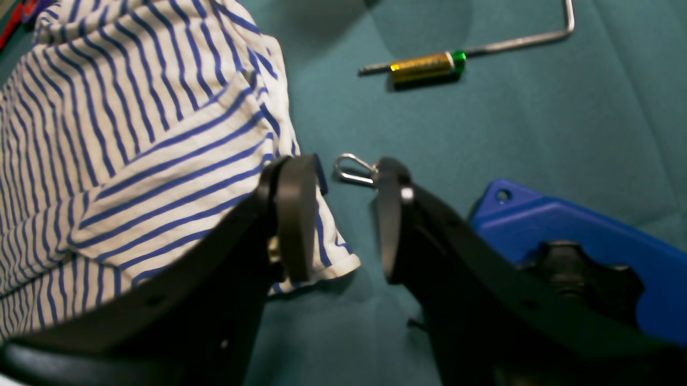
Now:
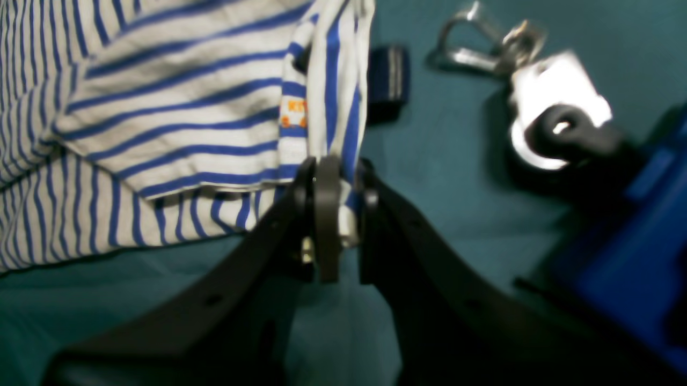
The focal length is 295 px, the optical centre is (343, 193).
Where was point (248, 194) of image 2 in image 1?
hidden
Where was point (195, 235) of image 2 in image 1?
hidden
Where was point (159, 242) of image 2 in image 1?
hidden
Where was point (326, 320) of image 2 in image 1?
[283, 370]
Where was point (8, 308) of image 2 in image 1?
out of view
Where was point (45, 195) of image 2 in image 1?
[57, 293]
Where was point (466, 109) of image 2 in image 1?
[358, 208]
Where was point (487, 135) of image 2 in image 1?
[374, 224]
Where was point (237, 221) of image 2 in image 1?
hidden
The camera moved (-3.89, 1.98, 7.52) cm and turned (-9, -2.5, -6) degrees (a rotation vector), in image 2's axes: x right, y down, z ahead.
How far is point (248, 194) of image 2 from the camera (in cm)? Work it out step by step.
Match in image 1: hidden, so can't triangulate
Estimated depth ≈ 17.8 cm
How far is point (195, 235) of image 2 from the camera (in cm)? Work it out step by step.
Match in image 1: hidden, so can't triangulate
Estimated depth ≈ 18.9 cm
